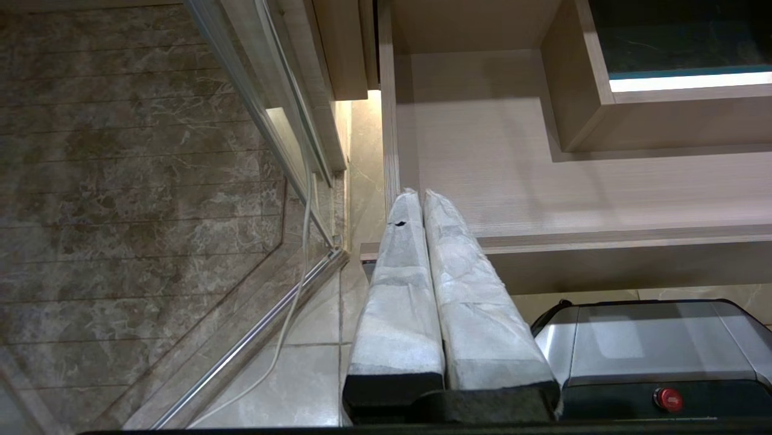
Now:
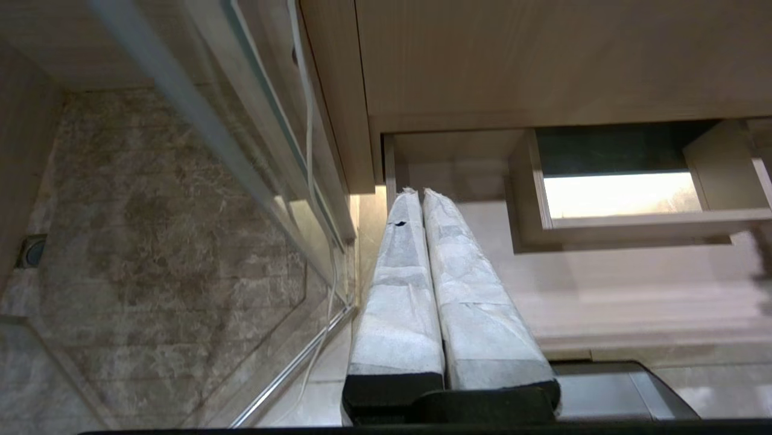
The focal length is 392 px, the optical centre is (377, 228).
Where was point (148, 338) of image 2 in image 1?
[84, 292]
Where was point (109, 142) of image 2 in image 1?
[52, 68]
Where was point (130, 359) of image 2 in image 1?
[61, 318]
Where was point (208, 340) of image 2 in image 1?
[159, 294]
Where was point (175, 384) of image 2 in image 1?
[115, 347]
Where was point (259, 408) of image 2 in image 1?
[219, 376]
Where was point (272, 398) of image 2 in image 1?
[237, 364]
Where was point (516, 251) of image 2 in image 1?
[555, 159]
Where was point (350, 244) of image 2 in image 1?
[338, 176]
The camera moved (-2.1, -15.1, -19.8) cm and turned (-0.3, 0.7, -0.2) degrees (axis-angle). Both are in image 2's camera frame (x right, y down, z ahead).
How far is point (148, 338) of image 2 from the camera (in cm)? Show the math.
Match in image 1: (84, 292)
Lens distortion: small
With the camera's turn undone = (84, 292) rotated by (0.3, -0.7, 0.2) degrees = (76, 289)
Parallax in x = 76 - 148 = -72 px
Pixels from centre = 76 - 377 = -301 px
Depth = (focal length · move right - pixels from centre · move ahead) / parallax = (392 · (-2.1) - (-301) · (-19.8)) / (-72) = (-823.2 - 5959.8) / (-72) = -6783 / (-72) = 94.2 cm
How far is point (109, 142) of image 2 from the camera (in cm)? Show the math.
Match in image 1: (52, 68)
Lens distortion: small
With the camera's turn undone = (52, 68) rotated by (0.3, -0.7, 0.2) degrees = (44, 63)
Parallax in y = 63 - 142 = -79 px
Pixels from centre = 63 - 228 = -165 px
Depth = (focal length · move down - pixels from centre · move ahead) / parallax = (392 · (-15.1) - (-165) · (-19.8)) / (-79) = (-5919.2 - 3267) / (-79) = -9186.2 / (-79) = 116.3 cm
